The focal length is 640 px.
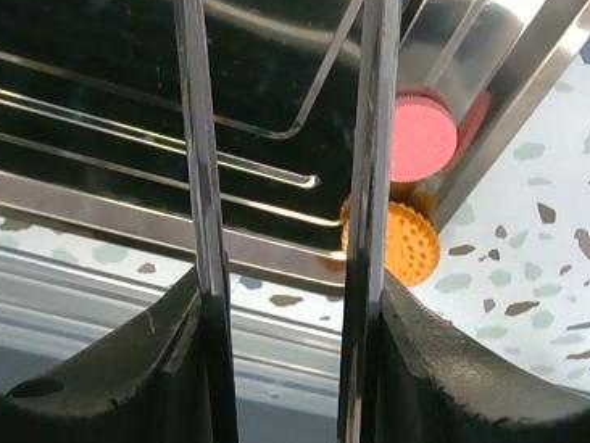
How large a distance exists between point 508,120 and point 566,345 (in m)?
0.202

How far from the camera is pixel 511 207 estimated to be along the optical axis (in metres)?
0.318

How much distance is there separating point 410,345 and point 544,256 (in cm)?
28.0

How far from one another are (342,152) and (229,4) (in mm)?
87

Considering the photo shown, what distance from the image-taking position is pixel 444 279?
0.358 metres

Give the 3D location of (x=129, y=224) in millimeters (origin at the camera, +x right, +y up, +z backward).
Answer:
(-82, -1, -317)

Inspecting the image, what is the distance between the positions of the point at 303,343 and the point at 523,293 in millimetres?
135

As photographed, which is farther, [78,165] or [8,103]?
[78,165]

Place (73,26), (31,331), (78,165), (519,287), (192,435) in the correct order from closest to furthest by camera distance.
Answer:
(192,435), (73,26), (78,165), (519,287), (31,331)

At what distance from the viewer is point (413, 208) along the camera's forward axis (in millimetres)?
308

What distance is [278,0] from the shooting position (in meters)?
0.238

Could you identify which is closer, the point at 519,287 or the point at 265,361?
the point at 519,287

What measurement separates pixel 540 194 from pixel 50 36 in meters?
0.235

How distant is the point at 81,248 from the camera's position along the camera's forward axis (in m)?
0.340

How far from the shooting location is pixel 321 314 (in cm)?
38.2

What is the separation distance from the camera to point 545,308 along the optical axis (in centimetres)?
37.8

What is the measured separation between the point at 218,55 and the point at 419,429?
0.210 m

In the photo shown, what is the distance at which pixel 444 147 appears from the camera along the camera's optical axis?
0.278 metres

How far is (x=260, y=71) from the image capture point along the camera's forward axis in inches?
10.27

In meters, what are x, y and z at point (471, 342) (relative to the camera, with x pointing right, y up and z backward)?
(0.026, -0.018, -0.093)

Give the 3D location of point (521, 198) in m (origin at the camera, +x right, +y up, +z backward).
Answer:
(0.112, 0.011, -0.313)

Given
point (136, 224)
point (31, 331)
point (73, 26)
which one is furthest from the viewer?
point (31, 331)

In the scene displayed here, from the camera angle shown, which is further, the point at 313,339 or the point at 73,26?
the point at 313,339
